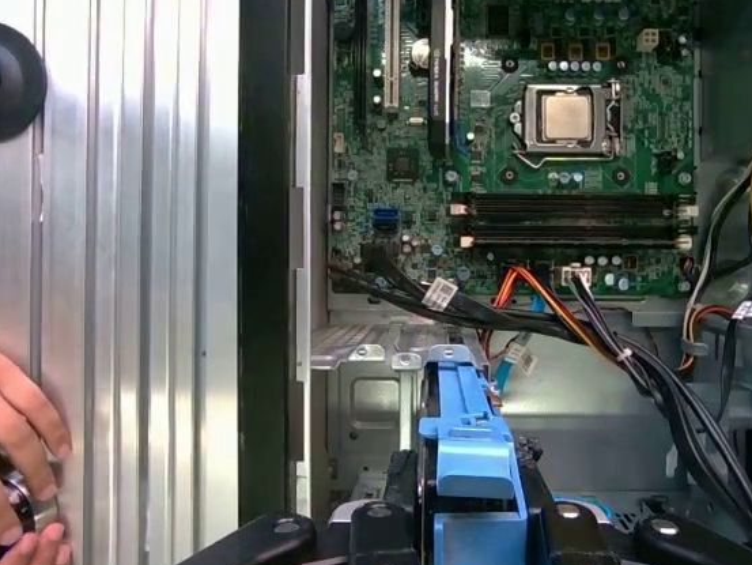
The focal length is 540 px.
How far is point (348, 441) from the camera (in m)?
0.375
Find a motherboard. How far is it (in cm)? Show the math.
Pixel: (511, 79)
Endpoints: (331, 110), (692, 116)
Span in the image = sqrt((692 - 331)^2 + (116 - 110)^2) = 361 px
Real span ≈ 24.3 cm
Depth = focal length * real span / span in the image = 540 * 24.3 / 361 = 36.3 cm
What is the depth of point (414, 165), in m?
0.361
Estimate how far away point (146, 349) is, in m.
0.384
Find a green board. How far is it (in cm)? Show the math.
Pixel: (585, 4)
Endpoints: (332, 112), (693, 118)
Span in the image = sqrt((693 - 332)^2 + (118 - 112)^2) = 361 px
Real span ≈ 24.3 cm
Depth = focal length * real span / span in the image = 540 * 24.3 / 361 = 36.3 cm
